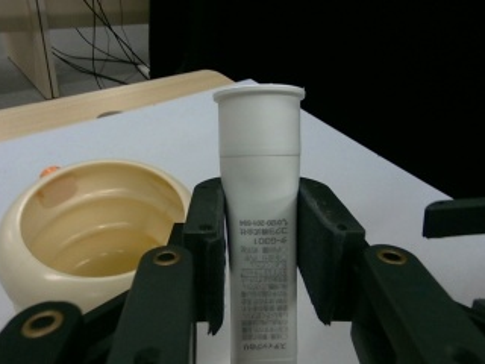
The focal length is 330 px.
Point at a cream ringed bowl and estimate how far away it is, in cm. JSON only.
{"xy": [88, 228], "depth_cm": 21.9}
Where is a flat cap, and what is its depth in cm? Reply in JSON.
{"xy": [260, 123], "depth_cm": 8.6}
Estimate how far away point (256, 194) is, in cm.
8.7
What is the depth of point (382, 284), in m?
0.06
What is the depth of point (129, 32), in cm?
167.6
